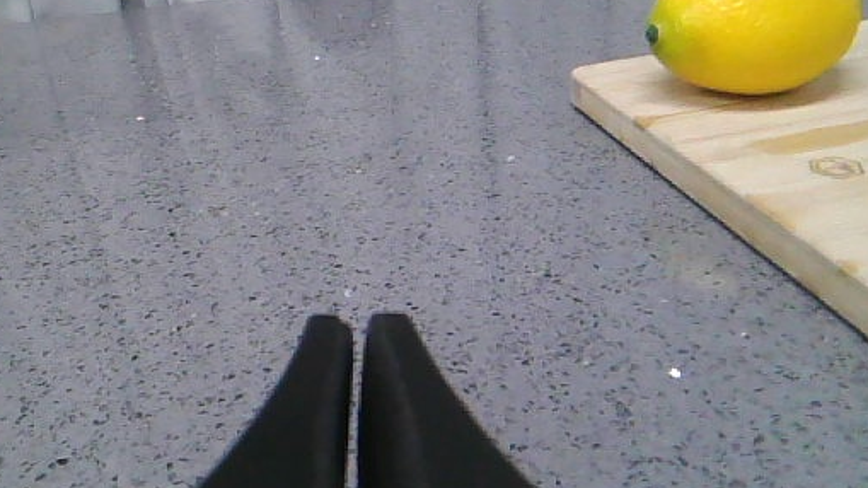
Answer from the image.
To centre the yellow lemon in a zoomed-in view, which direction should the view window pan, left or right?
right

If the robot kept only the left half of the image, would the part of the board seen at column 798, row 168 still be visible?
no

